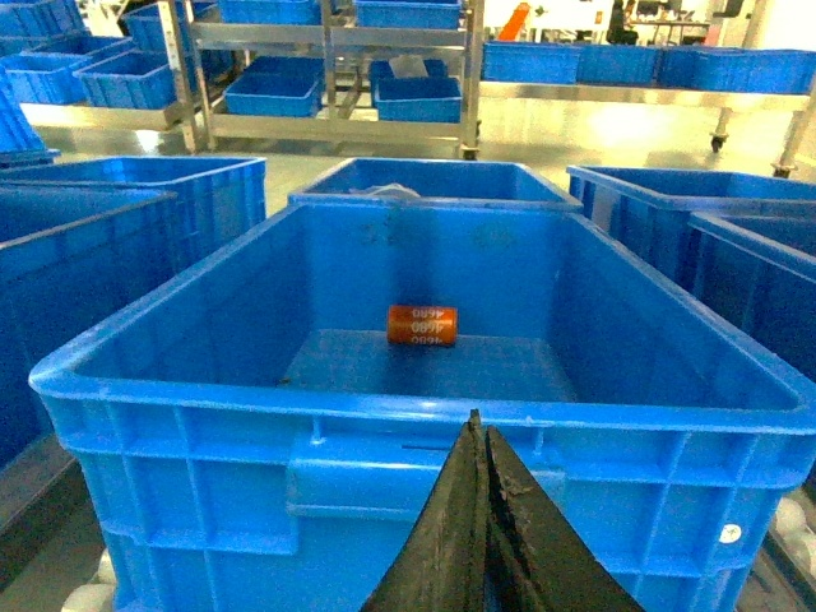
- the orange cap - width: 4 cm.
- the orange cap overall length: 8 cm.
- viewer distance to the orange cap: 57 cm.
